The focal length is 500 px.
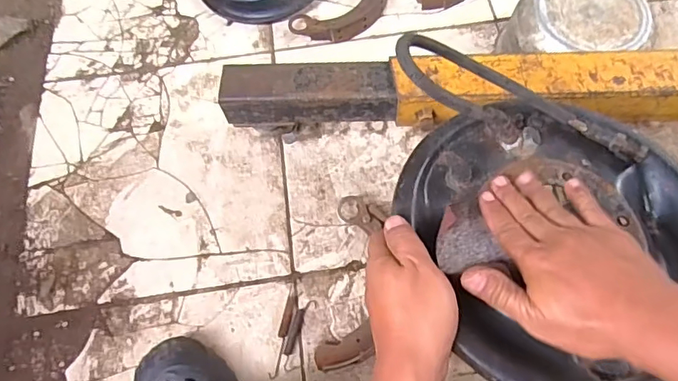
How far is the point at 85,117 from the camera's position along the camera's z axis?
849 millimetres

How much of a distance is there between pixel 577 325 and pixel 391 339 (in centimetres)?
11.8

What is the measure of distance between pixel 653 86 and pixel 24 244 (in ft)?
2.961

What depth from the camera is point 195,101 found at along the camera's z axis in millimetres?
844

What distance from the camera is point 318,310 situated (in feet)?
2.326

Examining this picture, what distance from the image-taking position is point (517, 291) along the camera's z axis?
0.349 m

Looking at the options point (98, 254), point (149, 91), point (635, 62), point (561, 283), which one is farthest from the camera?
point (149, 91)

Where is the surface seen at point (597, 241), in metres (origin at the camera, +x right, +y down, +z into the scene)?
(0.177, 0.035, 0.343)

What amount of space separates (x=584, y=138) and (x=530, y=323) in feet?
0.689

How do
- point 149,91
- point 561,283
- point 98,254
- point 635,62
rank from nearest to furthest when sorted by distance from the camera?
1. point 561,283
2. point 635,62
3. point 98,254
4. point 149,91

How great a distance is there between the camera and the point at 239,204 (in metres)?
0.770

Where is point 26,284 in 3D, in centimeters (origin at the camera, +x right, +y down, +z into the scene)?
(-44.5, 13.2, 74.7)

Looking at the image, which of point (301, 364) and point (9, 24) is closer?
point (301, 364)

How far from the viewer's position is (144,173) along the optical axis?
80.1cm

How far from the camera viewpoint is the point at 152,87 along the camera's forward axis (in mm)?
865

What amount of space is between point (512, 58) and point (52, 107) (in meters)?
0.740

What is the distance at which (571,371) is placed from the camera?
36.4cm

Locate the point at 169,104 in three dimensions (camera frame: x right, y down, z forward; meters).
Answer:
(-0.284, -0.146, 0.847)

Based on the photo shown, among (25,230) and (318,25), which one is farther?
(318,25)

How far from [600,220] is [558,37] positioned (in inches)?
16.79

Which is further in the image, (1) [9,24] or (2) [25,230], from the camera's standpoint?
(1) [9,24]

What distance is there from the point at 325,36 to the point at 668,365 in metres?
0.709

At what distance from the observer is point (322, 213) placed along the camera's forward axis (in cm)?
76.0
